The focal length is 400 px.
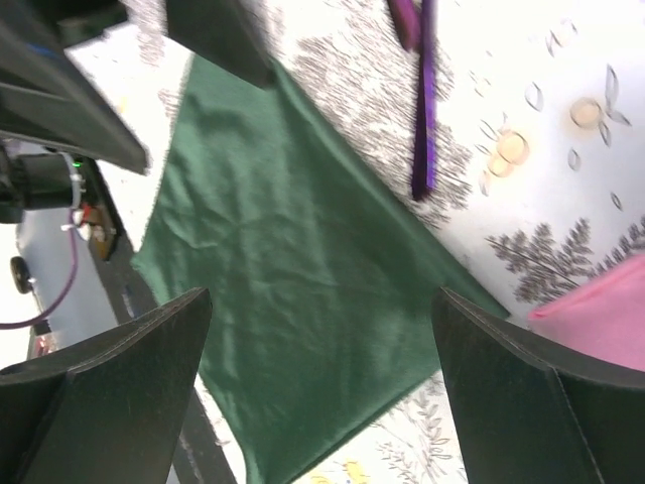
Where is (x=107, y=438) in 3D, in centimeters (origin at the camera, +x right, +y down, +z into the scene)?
(-4.4, 3.9, 8.0)

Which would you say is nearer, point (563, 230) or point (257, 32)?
point (563, 230)

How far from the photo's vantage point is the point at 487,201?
0.151 metres

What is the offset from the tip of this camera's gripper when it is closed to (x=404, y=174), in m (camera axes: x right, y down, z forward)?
(0.037, -0.050, 0.024)

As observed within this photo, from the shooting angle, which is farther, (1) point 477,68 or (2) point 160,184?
(2) point 160,184

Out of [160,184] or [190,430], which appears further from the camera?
[190,430]

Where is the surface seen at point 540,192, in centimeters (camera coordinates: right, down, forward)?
(7.6, -1.9, 13.8)

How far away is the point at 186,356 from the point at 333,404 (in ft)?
0.406

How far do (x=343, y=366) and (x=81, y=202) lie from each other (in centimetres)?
39.6

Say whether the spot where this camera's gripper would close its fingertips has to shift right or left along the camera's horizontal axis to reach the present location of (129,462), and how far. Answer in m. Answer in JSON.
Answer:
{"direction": "left", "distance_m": 0.043}

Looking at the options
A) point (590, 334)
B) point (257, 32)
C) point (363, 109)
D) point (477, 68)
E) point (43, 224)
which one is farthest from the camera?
point (43, 224)

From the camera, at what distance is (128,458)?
0.089 m

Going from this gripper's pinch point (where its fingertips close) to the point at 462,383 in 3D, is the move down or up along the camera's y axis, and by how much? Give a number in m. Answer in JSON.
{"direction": "down", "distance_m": 0.021}

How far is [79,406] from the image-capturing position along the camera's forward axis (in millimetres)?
71

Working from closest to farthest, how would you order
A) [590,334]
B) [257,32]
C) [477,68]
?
[590,334]
[477,68]
[257,32]

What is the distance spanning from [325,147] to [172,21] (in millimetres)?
116

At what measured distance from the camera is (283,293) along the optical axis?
0.792ft

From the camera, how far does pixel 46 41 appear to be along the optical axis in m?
0.135

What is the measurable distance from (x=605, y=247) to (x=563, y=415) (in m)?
0.084

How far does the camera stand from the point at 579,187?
0.426 ft

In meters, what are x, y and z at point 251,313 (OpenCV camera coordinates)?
(-0.048, 0.045, 0.268)

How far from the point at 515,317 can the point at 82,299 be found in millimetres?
598

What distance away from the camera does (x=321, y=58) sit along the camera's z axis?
194mm

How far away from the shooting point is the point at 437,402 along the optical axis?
0.181m

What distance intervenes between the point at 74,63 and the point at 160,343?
4.26 inches

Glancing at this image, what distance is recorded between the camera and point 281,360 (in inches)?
9.97

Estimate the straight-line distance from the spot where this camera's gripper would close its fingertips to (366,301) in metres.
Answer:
0.054
